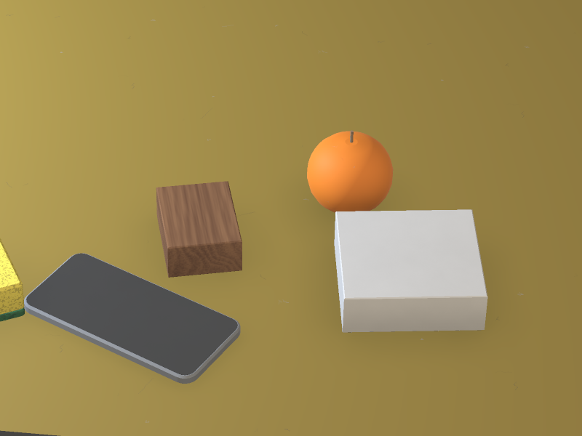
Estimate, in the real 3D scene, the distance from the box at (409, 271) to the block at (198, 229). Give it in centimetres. 17
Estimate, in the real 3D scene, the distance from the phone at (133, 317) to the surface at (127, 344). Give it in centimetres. 3
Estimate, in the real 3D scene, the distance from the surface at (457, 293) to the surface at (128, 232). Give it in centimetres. 27
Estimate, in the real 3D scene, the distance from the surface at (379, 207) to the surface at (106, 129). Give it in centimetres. 24
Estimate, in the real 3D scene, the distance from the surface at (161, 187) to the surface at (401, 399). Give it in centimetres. 27
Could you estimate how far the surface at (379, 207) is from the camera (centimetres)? 167
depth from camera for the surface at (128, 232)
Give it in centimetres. 164
